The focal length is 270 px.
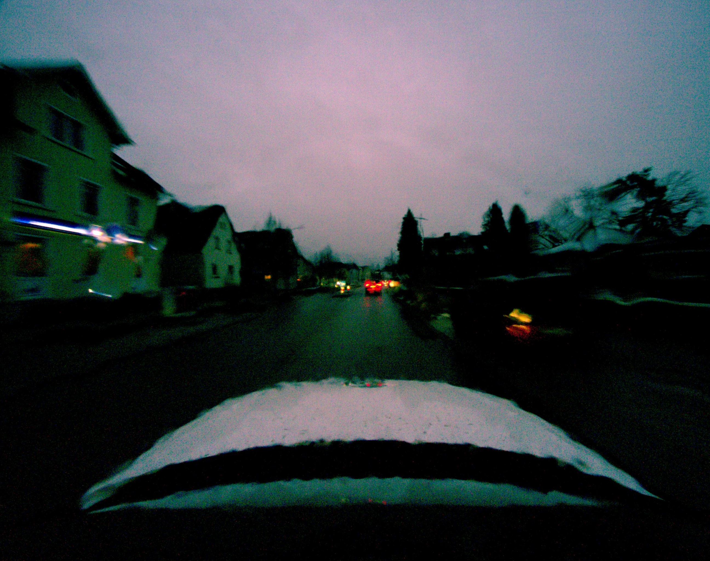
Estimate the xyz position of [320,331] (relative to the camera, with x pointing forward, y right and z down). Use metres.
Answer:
(8.32, -1.24, 1.61)

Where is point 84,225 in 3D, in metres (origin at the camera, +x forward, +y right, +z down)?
(14.58, -15.10, -2.92)

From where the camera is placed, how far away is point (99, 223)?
15394mm

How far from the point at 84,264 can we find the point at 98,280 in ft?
10.4

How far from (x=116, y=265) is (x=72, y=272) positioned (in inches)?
100

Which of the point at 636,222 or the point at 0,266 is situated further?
the point at 636,222

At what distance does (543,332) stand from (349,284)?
28669 mm

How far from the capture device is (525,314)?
4.52 meters

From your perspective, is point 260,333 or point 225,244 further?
point 225,244

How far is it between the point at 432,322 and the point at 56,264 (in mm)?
18000

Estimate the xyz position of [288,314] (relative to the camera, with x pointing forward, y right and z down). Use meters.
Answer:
(13.21, -3.58, 1.72)

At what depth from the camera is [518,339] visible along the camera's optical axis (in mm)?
4438

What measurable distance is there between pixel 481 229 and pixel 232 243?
42322 mm

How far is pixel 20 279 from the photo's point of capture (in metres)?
11.8

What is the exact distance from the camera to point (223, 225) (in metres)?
29.1

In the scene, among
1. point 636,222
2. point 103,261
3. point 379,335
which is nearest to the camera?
point 379,335

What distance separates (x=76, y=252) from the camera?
1403 centimetres

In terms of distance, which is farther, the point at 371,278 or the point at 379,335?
the point at 371,278

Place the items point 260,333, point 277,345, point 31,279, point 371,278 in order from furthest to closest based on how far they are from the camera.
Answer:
point 371,278 → point 31,279 → point 260,333 → point 277,345

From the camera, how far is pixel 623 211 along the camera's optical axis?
46.2 m

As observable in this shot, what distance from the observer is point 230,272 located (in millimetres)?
30318

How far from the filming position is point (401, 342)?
21.4ft

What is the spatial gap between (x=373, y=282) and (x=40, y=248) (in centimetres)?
2247
